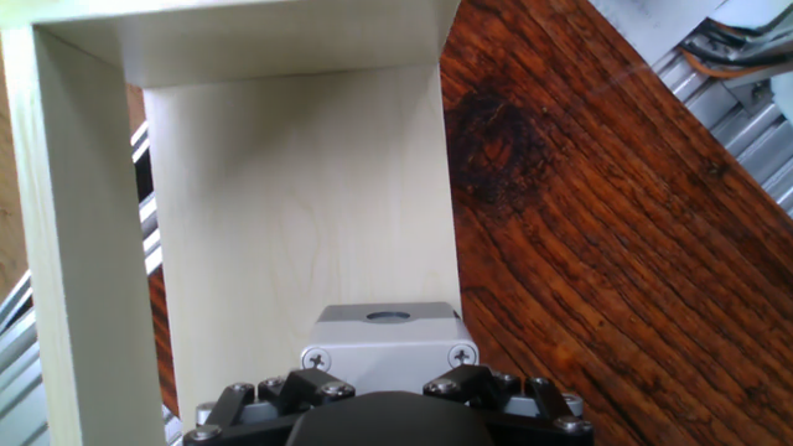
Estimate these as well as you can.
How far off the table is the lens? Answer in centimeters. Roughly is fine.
Roughly 58cm
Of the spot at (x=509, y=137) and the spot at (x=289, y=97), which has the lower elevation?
The spot at (x=509, y=137)
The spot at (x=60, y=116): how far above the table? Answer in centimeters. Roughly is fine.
Roughly 37cm
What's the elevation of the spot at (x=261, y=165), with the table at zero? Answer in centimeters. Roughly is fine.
Roughly 26cm
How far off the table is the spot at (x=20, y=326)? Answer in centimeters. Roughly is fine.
Roughly 0cm
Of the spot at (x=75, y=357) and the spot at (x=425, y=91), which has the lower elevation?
The spot at (x=425, y=91)
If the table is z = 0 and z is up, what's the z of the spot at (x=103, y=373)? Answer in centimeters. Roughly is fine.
Roughly 36cm
